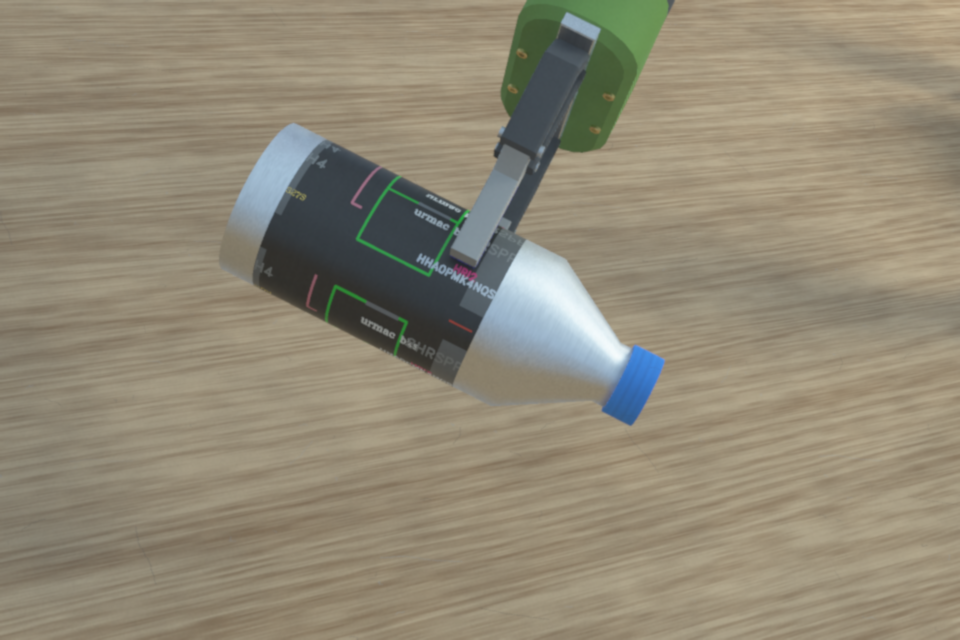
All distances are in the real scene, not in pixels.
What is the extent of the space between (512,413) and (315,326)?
0.118m

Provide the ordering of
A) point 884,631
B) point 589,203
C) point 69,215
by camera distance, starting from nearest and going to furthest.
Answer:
point 884,631, point 69,215, point 589,203

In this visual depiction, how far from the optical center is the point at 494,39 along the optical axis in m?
1.106

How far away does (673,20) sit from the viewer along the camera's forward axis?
4.004ft

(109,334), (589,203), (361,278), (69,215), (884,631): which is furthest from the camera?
(589,203)

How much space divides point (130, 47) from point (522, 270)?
0.541m

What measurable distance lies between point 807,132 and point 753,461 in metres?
0.437

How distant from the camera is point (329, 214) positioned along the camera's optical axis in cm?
52.3

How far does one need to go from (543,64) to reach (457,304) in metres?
0.095

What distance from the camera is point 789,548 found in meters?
0.669

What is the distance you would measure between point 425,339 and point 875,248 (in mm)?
511

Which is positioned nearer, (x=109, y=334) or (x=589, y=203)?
(x=109, y=334)

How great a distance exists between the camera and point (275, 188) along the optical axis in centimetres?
52.4

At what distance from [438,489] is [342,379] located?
0.090 meters

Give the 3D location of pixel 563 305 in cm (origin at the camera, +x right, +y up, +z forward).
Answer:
(3.2, 0.6, 52.7)

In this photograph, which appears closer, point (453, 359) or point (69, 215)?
point (453, 359)

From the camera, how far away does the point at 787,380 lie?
788 millimetres

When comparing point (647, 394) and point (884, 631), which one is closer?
point (647, 394)

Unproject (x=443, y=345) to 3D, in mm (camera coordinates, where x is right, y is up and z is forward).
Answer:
(-14, -10, 526)

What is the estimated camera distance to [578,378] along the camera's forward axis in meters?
0.534

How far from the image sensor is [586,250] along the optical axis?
86.3 cm

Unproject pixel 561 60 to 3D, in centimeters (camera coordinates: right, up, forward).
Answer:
(3.0, 9.7, 51.2)

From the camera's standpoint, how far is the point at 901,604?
65.2 centimetres
